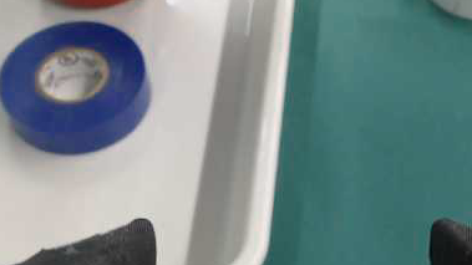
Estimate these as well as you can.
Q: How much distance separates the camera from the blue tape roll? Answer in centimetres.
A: 42.0
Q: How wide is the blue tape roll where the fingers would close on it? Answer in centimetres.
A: 7.3
